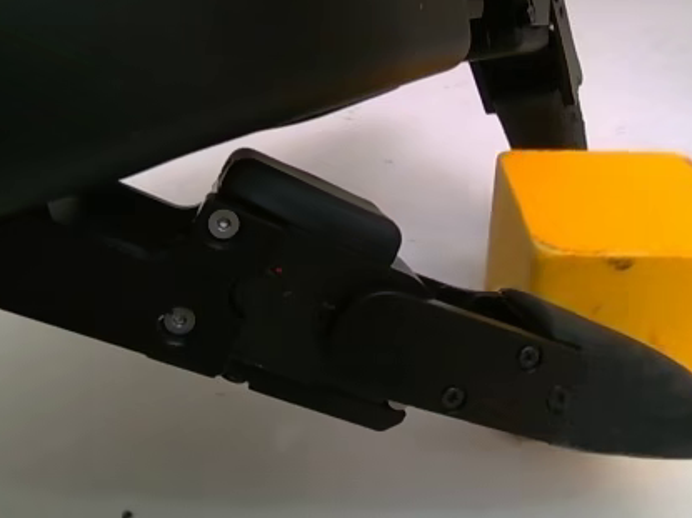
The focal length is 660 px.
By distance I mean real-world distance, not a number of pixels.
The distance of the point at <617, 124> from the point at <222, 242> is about 0.26 metres.
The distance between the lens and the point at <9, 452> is 0.16 metres.
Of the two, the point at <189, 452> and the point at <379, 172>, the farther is the point at <379, 172>.
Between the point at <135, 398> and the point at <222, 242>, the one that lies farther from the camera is the point at <135, 398>.
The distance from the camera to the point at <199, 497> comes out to 0.14 metres.
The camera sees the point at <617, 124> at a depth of 0.29 metres.
